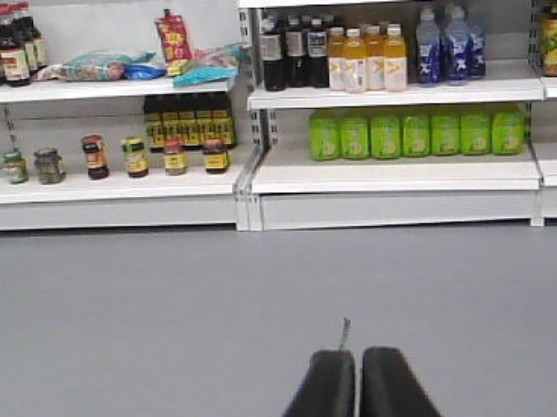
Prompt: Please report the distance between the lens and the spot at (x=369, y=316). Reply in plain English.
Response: The depth is 1.88 m.

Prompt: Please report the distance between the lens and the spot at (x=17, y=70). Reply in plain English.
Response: The depth is 2.45 m.

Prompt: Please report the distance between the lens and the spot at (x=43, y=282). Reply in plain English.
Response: The depth is 2.24 m.

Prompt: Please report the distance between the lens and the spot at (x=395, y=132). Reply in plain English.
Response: The depth is 2.41 m.

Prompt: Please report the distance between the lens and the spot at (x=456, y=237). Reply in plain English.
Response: The depth is 2.23 m.

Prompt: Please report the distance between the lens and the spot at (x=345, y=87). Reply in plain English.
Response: The depth is 2.27 m.

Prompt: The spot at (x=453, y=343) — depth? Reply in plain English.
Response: The depth is 1.73 m.

